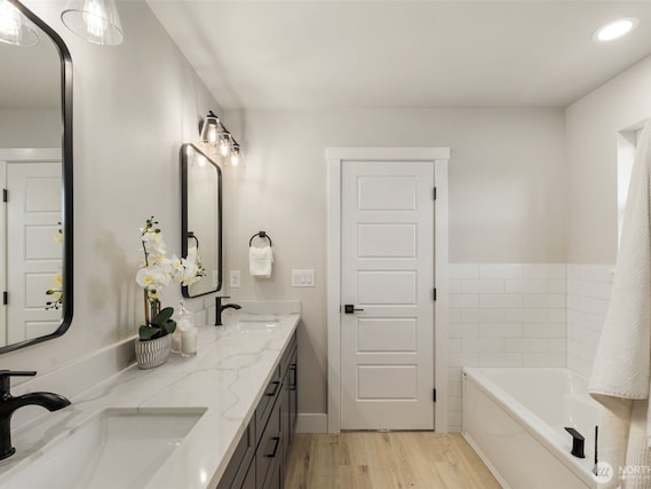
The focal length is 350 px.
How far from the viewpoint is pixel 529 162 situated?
2.74 metres

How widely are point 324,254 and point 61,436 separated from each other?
2.03 meters

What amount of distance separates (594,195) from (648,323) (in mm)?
1934

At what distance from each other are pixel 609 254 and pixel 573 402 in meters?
1.08

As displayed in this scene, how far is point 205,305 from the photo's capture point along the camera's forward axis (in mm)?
2356

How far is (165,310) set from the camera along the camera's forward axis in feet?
4.82

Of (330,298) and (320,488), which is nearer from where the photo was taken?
(320,488)

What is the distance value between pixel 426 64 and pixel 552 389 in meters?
2.50

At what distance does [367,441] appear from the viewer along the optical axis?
2572 millimetres

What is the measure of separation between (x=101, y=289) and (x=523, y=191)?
2.85 meters

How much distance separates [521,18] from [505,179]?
50.4 inches

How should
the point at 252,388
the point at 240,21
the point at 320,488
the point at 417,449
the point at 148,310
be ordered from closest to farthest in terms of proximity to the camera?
1. the point at 252,388
2. the point at 148,310
3. the point at 240,21
4. the point at 320,488
5. the point at 417,449

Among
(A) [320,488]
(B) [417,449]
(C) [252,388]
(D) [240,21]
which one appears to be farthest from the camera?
(B) [417,449]

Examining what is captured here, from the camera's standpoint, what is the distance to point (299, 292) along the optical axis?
2752 mm

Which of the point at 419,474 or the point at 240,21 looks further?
the point at 419,474

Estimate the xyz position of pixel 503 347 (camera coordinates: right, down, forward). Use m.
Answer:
(1.40, 0.81, 2.72)

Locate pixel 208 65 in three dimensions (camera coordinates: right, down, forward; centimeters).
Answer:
(-71, -109, 214)

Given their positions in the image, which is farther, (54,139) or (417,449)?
(417,449)

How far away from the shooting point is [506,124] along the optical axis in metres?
2.75

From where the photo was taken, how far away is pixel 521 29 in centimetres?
178

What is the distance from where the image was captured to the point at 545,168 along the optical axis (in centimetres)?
274

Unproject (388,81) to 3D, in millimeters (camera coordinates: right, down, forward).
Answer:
(424, -1091, 2339)

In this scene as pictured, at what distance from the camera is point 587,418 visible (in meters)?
2.35
